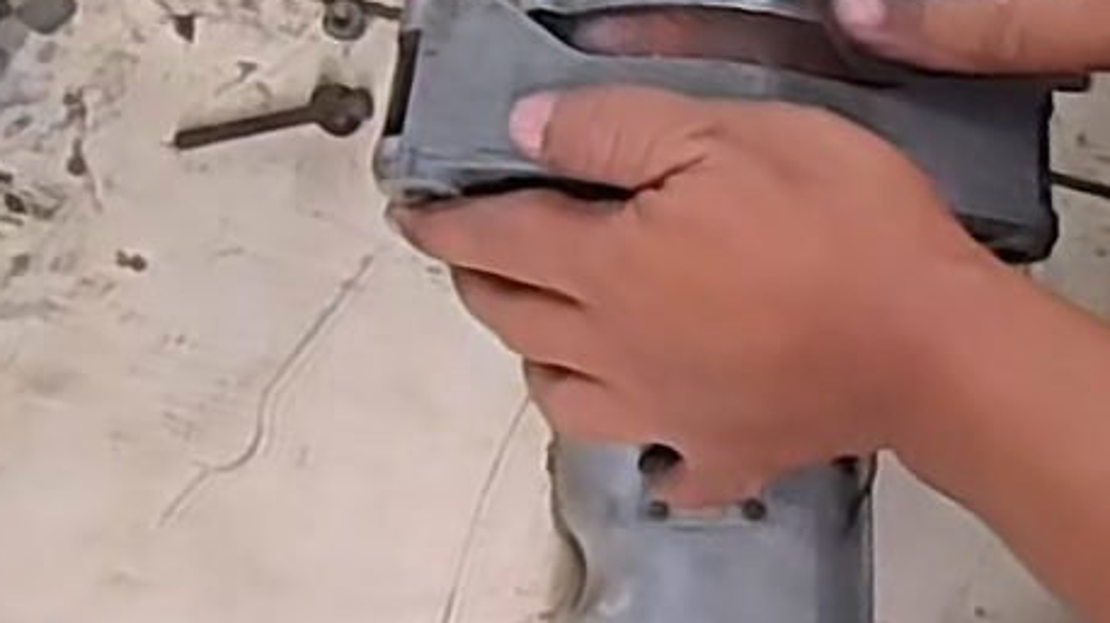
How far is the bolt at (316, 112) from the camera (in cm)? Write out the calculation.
Edges: (176, 132), (373, 115)
Actual span ≈ 7.9 cm
Apparent span = √((373 − 176)² + (132 − 115)²) = 198 px
Focal length ≈ 1620 px
Distance from the camera = focal length × actual span / apparent span = 1620 × 7.9 / 198 = 64.6 cm
